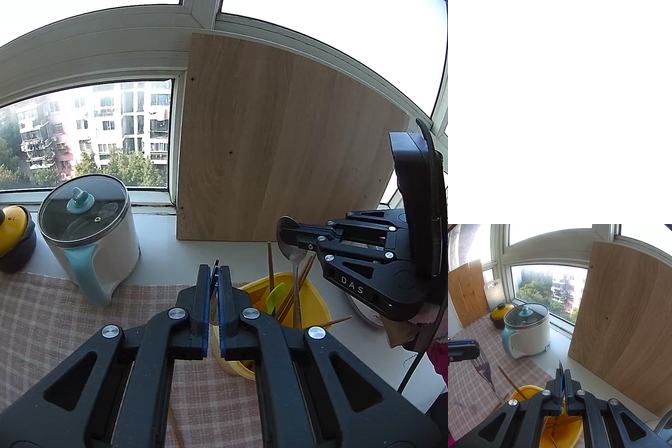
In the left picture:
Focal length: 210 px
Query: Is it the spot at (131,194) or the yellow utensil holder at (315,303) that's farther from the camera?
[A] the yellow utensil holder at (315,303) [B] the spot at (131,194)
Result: B
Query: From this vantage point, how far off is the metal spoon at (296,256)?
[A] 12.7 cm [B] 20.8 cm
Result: B
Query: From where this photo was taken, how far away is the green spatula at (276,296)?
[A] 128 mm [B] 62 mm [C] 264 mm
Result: C
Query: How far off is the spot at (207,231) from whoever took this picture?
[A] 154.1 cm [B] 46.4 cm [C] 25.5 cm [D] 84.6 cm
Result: B
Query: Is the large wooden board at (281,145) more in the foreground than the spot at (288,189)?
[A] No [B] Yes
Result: B
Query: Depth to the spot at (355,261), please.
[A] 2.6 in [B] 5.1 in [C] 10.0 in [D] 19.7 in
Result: B
